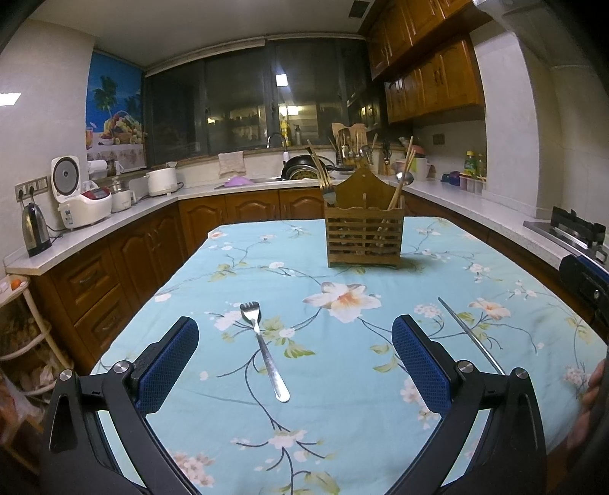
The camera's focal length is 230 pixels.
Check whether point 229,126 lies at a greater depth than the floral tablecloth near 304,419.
Yes.

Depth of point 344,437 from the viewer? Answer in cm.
It's 14.7 cm away.

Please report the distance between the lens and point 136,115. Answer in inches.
The camera is 64.7 in from point 136,115.

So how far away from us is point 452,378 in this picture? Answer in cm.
It's about 5.5 cm away.

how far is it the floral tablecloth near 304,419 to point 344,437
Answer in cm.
Best guess: 4.0 cm.

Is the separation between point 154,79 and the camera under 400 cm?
Yes.

